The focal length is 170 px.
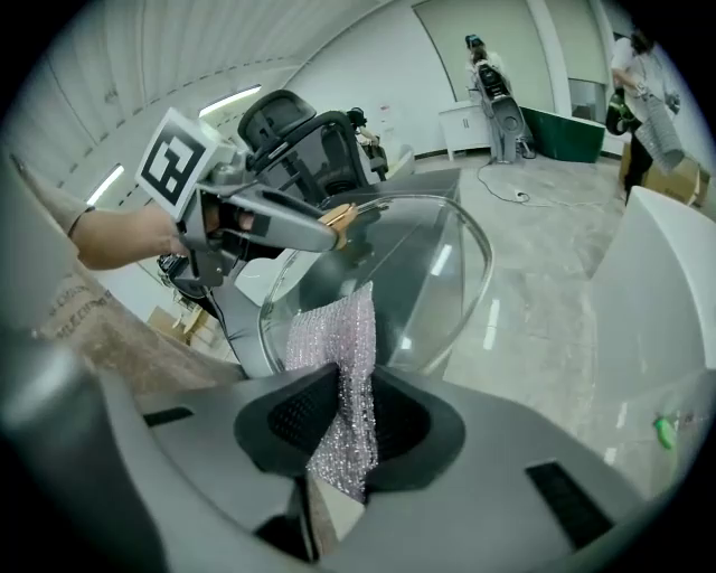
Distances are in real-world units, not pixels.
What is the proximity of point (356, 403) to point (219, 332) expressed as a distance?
2701mm

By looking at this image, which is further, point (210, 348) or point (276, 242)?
point (210, 348)

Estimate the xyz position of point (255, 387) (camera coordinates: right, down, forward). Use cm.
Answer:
(-4.6, 4.8, 6.3)

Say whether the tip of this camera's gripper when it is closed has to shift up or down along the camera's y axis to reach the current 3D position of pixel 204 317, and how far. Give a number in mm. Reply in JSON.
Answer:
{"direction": "down", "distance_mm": 504}

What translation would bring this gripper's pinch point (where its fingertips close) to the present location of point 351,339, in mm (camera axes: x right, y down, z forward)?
(4, -17, -3)

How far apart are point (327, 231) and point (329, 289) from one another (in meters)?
0.077

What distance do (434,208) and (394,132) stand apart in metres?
3.246

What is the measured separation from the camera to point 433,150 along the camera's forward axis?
7.672 feet

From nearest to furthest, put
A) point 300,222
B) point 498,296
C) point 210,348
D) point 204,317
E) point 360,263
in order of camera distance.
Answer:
point 300,222, point 360,263, point 498,296, point 210,348, point 204,317

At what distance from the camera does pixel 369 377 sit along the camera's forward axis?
0.092 m

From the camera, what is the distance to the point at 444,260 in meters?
0.153

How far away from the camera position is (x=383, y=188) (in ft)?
1.164

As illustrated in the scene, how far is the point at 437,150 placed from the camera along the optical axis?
230.8 centimetres

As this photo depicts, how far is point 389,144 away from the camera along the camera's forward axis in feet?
7.320

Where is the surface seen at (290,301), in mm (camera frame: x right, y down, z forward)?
(-94, 27, 230)

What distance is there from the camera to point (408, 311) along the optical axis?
140 mm

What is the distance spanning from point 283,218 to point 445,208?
0.197 meters

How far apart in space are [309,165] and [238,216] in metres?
0.643

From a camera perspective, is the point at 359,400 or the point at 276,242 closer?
the point at 359,400

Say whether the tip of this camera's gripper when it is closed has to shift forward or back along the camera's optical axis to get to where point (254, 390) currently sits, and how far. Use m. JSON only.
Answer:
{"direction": "back", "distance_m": 0.046}

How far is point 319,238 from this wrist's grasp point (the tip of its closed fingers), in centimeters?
10.3

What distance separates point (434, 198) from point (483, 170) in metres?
2.288

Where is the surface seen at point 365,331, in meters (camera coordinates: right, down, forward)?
(0.005, 0.031, 0.104)

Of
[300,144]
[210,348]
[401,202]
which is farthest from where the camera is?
[210,348]

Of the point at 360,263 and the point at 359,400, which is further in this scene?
the point at 360,263

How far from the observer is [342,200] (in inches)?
16.84

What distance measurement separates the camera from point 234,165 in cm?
11.6
